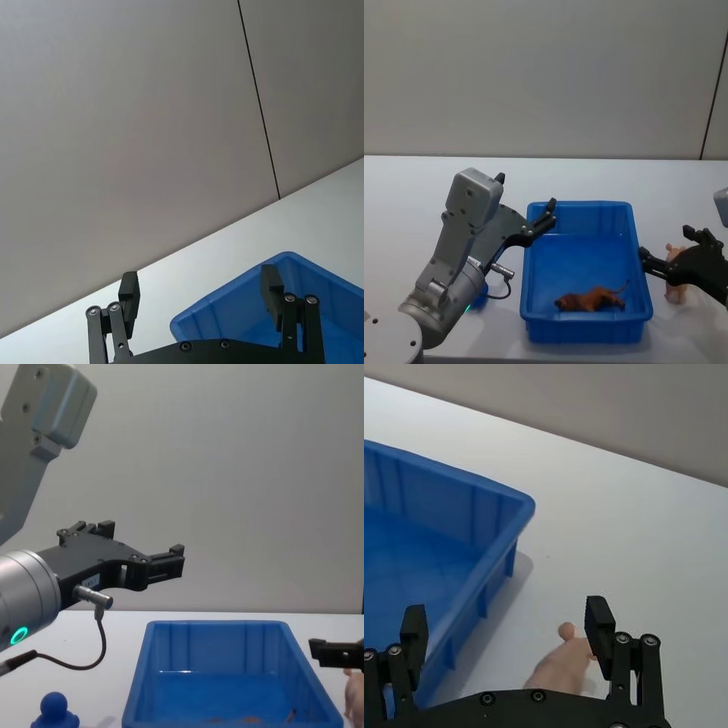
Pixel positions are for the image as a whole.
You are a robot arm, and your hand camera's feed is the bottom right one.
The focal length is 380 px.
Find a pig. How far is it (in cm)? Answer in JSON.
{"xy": [559, 667], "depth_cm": 21.3}
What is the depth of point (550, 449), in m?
0.480
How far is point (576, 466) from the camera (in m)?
0.458
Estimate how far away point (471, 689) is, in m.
0.244
